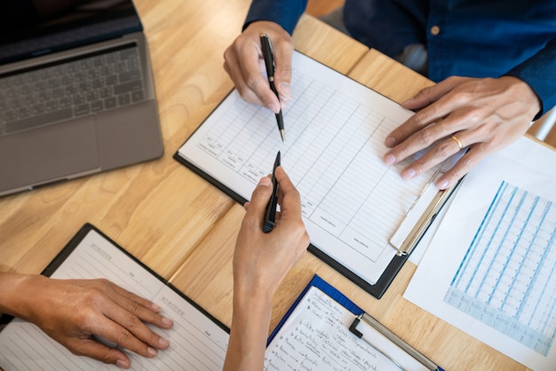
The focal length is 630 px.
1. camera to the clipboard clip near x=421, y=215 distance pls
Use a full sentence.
The depth at the clipboard clip near x=421, y=215 is 29.7 in.
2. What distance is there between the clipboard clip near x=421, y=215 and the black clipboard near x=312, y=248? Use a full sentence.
The 3D distance between the clipboard clip near x=421, y=215 and the black clipboard near x=312, y=248 comes to 5.4 in.
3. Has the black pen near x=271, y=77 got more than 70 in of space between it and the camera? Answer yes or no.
No.
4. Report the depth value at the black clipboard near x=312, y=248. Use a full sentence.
The black clipboard near x=312, y=248 appears at a camera distance of 29.7 in.
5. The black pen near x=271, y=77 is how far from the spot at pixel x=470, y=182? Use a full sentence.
The distance from the spot at pixel x=470, y=182 to the black pen near x=271, y=77 is 11.3 in.
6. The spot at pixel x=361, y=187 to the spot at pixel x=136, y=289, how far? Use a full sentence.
Taking depth into account, the spot at pixel x=361, y=187 and the spot at pixel x=136, y=289 are 11.9 in apart.
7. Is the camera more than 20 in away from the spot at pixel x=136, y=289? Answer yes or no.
Yes.
